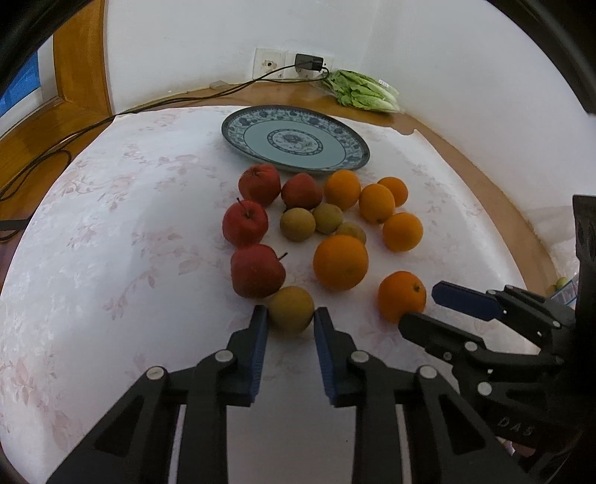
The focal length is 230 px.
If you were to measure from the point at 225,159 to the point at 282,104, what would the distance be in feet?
0.78

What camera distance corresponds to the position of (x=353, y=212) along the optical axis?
19.6 centimetres

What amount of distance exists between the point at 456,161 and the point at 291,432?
591mm

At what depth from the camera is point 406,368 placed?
0.408 ft

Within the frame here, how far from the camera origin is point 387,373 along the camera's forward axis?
0.216 ft

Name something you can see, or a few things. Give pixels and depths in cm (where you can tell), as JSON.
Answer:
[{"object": "empty blue plate", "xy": [238, 139]}, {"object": "white cloth", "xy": [130, 231], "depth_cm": 14.5}]

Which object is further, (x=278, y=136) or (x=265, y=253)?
(x=278, y=136)

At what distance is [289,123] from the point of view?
0.907ft

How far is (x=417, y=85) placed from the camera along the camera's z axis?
0.47 m

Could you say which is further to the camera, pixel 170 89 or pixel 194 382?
pixel 170 89

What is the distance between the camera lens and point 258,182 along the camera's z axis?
15.7 centimetres

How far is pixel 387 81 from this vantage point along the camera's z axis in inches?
20.84

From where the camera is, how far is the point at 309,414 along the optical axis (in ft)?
0.34

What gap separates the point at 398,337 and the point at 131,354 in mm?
170

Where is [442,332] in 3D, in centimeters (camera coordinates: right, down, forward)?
(8.2, 4.2, 9.6)

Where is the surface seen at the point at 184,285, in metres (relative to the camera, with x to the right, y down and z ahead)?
(-0.065, 0.020, 0.132)

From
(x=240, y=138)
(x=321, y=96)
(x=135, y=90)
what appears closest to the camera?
(x=240, y=138)

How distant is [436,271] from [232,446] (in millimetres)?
207
